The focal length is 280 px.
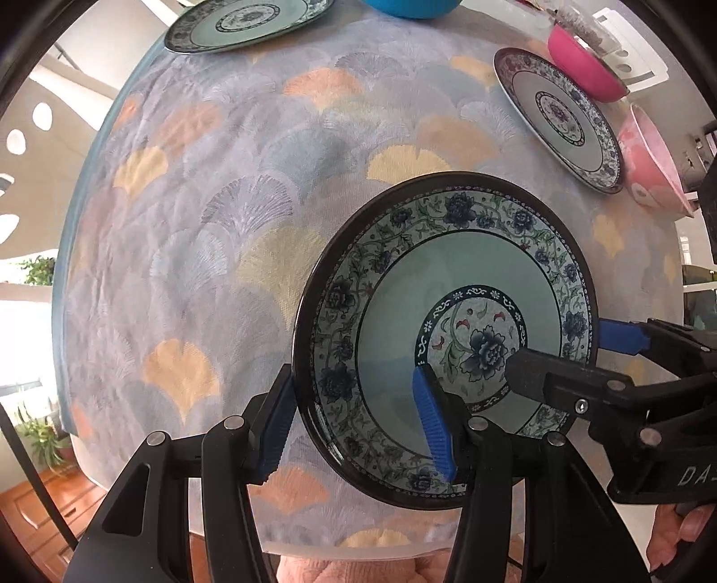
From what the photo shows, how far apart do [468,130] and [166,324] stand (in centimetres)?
23.4

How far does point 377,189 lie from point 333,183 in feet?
0.08

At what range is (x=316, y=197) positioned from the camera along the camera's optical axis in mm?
147

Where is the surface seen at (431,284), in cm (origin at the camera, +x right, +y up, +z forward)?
(3.7, 0.7, 13.1)

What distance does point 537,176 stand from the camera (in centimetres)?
15.1

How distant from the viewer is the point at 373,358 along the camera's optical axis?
0.422 feet

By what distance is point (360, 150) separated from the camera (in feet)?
0.49

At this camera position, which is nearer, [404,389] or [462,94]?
[404,389]

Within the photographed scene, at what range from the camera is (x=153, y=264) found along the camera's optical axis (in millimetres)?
147

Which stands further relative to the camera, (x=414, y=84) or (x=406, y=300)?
(x=414, y=84)

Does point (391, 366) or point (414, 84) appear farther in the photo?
point (414, 84)

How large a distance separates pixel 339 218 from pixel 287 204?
31mm

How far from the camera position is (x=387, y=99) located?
0.15 meters

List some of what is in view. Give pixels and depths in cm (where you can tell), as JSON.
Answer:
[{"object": "floral blue-green plate", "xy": [448, 287], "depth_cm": 13.2}, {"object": "magenta bowl", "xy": [582, 67]}, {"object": "pale pink bowl", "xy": [654, 162]}, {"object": "patterned cloth", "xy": [223, 202]}, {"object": "blue bowl", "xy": [412, 6]}]

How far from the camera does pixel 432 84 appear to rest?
0.15 m

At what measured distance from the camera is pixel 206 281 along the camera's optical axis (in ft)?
0.47

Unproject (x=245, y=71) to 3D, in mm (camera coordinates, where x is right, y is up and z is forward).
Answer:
(-88, 182, 153)

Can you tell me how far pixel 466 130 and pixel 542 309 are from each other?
12.6cm
